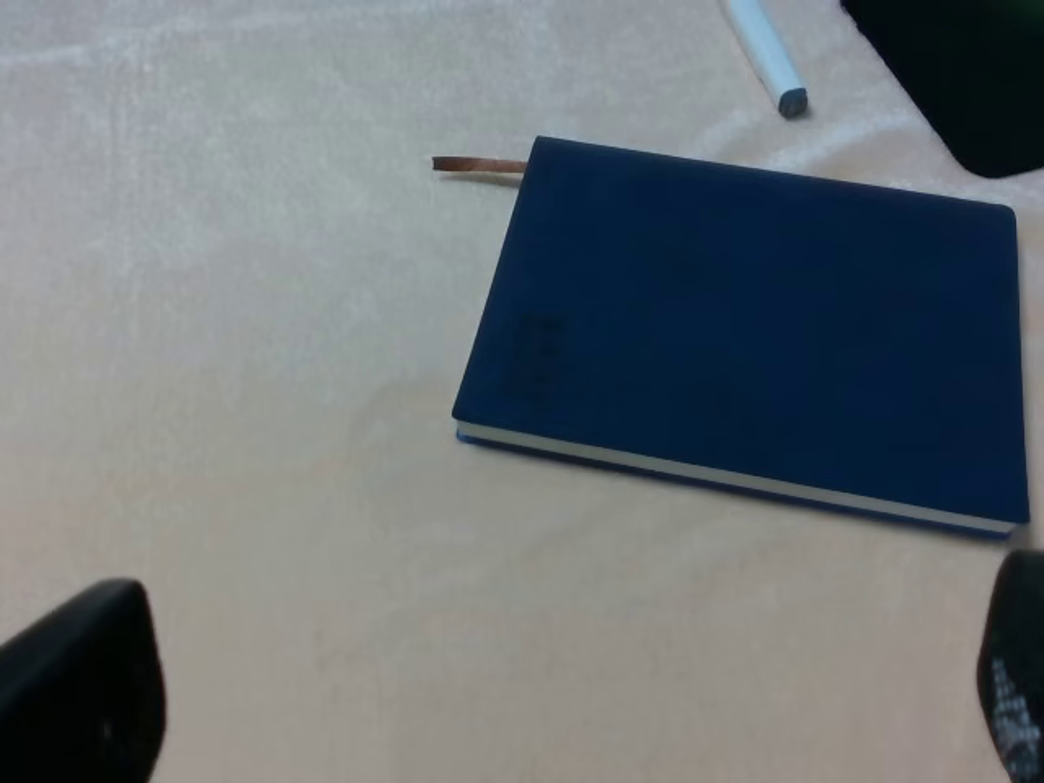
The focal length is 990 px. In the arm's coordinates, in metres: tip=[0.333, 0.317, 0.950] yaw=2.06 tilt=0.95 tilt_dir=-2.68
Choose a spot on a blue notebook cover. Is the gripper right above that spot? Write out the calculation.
Blue notebook cover: at (803, 338)
Going straight down, the gripper lands: below the image
Gap right in the image: about 0.110 m
Gap up in the image: about 0.181 m
Image right, in the arm's axes = (cos(yaw), sin(yaw)) = (cos(2.06), sin(2.06)) = (-0.470, 0.883)
Image up, in the arm's axes = (-sin(yaw), cos(yaw)) = (-0.883, -0.470)
Move = gap right * image right + gap up * image up = 0.110 * (-0.470, 0.883) + 0.181 * (-0.883, -0.470) = (-0.212, 0.012) m
Target = tip + move = (0.333, 0.317) + (-0.212, 0.012) = (0.121, 0.329) m
Distance to move = sqrt((-0.212)^2 + 0.012^2) = 0.212 m
Lined up (within 0.02 m)? 0.212 >= 0.02, so no
